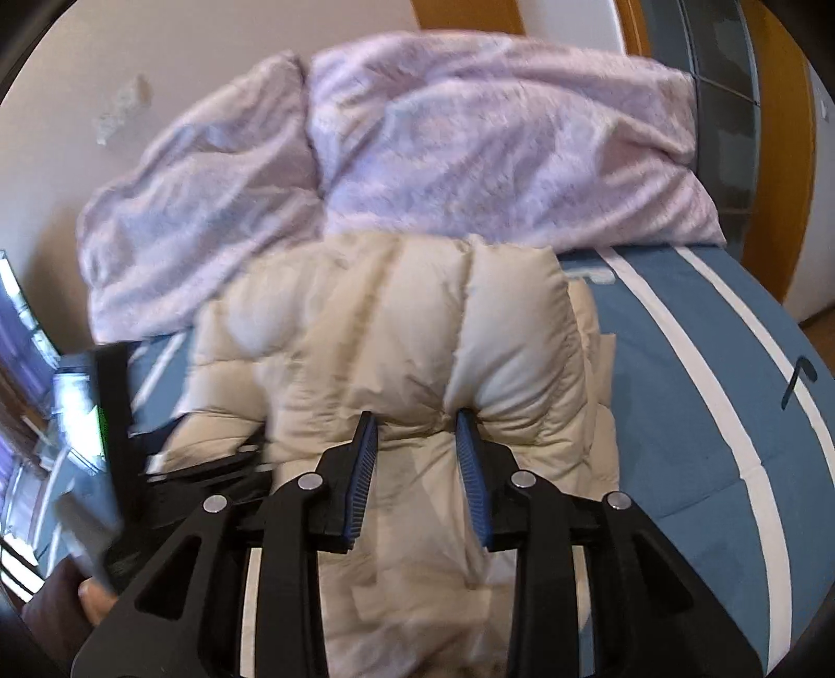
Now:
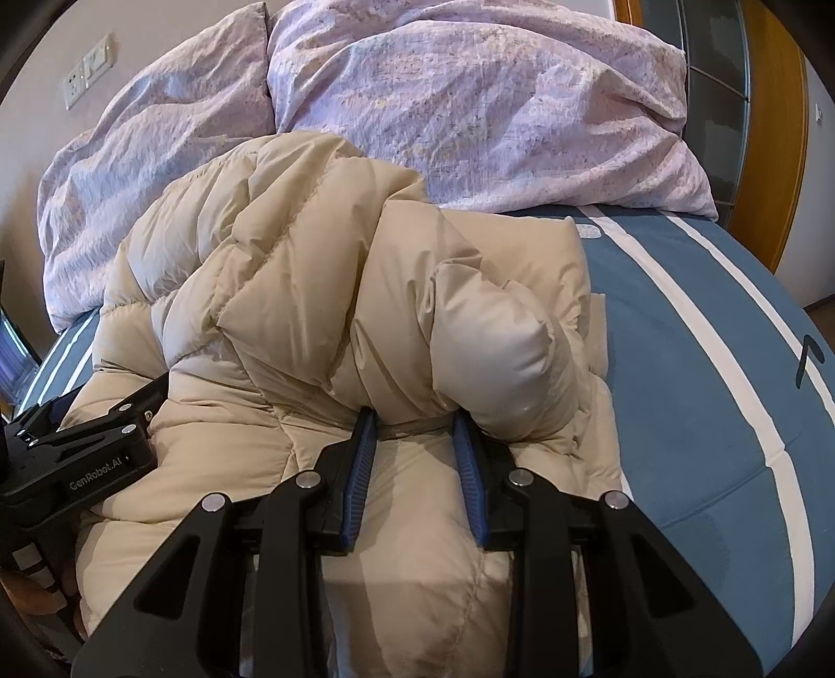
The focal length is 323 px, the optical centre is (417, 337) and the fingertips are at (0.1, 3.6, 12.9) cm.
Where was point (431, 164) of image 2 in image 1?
[468, 220]
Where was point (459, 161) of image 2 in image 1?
[491, 216]
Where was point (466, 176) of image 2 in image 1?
[498, 228]
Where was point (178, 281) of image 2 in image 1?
[281, 345]
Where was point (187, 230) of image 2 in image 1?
[291, 308]
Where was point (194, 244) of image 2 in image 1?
[298, 319]
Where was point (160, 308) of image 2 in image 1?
[265, 366]
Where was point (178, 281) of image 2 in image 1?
[281, 346]
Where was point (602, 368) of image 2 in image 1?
[607, 398]
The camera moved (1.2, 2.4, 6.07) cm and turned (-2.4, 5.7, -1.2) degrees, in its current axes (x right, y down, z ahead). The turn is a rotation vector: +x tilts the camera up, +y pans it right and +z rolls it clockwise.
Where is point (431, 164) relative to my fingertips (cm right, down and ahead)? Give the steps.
In image 1: (468, 220)
Lens distortion: too large to triangulate
Estimated depth ~ 29.0 cm
Right of the camera ~ 1.4 cm
Down from the camera ~ -17.4 cm
From the fingertips = (right, down, depth) - fingertips = (1.4, -17.4, 29.0) - (0.1, 3.6, 12.9) = (1.3, -21.0, 16.1) cm
Is that point where the fingertips would close? no
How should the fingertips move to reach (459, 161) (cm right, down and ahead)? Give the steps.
In image 1: (491, 216)
Lens distortion: too large to triangulate
Estimated depth ~ 28.8 cm
Right of the camera ~ 4.3 cm
Down from the camera ~ -17.7 cm
From the fingertips = (right, down, depth) - fingertips = (4.3, -17.7, 28.8) - (0.1, 3.6, 12.9) = (4.2, -21.3, 15.9) cm
Is that point where the fingertips would close? no
